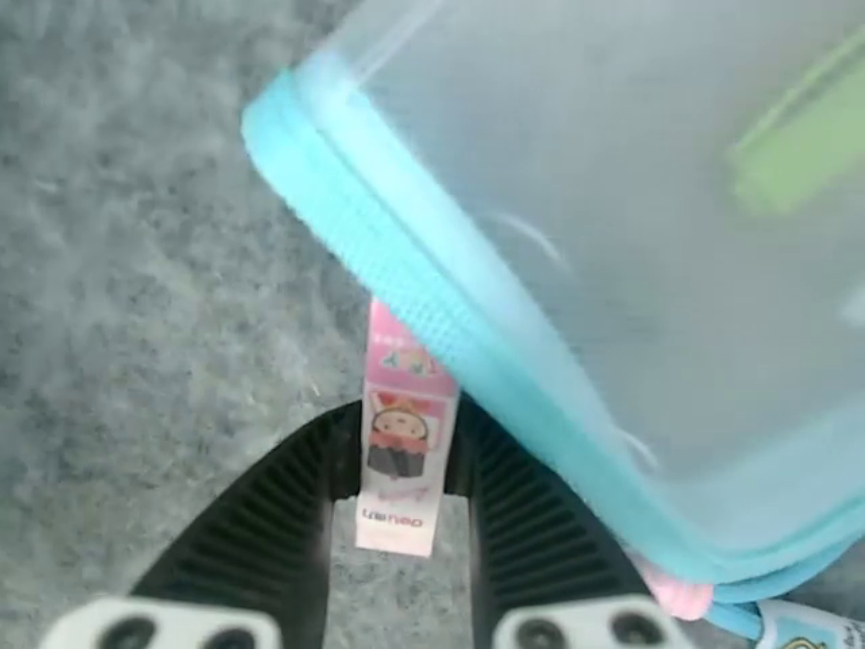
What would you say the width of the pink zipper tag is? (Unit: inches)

0.7 inches

